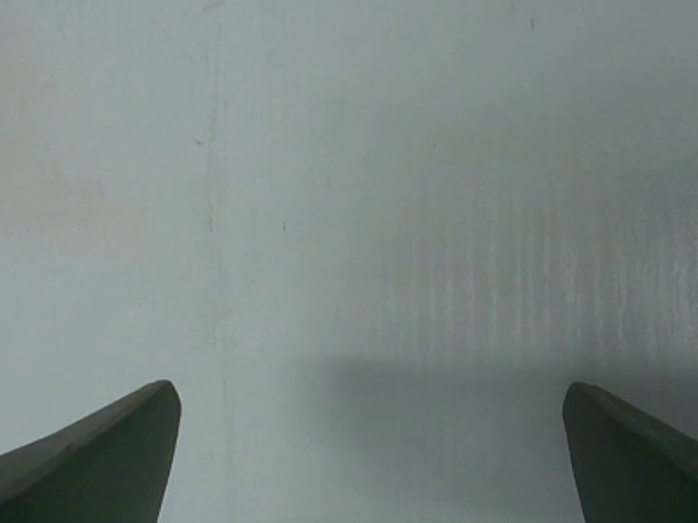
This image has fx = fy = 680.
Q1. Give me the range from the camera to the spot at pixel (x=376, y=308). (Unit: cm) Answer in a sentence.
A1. The distance from the camera to the spot at pixel (x=376, y=308) comes out to 18.9 centimeters.

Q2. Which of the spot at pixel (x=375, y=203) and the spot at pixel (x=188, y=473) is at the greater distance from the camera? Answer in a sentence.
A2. Checking the spot at pixel (x=375, y=203) against the spot at pixel (x=188, y=473), the farther from the camera turns out to be the spot at pixel (x=188, y=473).

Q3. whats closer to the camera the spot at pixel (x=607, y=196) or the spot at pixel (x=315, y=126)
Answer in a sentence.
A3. Looking at the spot at pixel (x=607, y=196) and the spot at pixel (x=315, y=126), what sits nearer the lens is the spot at pixel (x=607, y=196).

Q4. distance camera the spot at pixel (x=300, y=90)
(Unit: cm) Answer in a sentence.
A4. The depth of the spot at pixel (x=300, y=90) is 21.4 centimeters.

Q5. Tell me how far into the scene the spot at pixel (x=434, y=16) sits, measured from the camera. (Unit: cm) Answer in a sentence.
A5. The spot at pixel (x=434, y=16) lies at roughly 18.3 centimeters from the camera.

